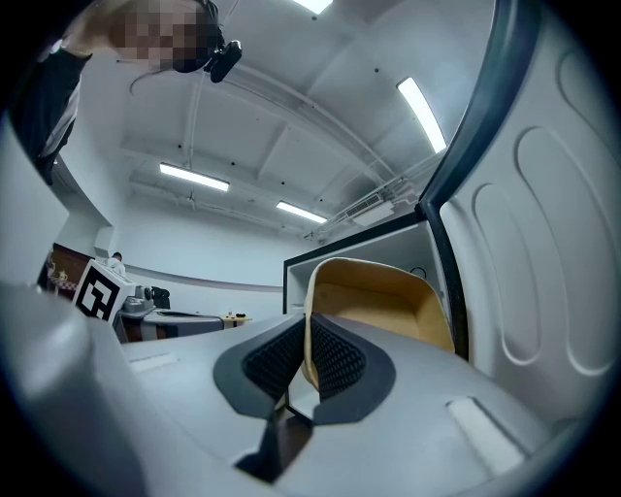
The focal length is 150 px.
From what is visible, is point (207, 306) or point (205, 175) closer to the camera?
point (205, 175)

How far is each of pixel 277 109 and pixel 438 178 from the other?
2263mm

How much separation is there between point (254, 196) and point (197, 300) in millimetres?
2571

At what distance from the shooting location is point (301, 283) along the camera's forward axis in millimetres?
446

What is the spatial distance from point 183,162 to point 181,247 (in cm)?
173.9

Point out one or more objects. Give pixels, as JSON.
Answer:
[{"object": "container", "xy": [383, 301]}]

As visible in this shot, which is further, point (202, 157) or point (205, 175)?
point (202, 157)

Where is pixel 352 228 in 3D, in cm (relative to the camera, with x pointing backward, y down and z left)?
(-408.3, -44.4, -120.0)

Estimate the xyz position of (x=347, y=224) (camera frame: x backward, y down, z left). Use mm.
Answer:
(-4187, -568, -1085)

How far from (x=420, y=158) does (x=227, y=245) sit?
4672 mm

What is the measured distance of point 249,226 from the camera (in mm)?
3651

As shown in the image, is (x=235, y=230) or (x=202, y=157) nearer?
(x=202, y=157)

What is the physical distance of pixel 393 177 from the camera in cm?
283.7

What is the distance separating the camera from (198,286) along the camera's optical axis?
2.59 metres

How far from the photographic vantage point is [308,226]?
429.3 cm

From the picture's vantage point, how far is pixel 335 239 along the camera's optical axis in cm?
458.1

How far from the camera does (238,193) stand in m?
2.97

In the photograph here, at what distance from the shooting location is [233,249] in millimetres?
3246
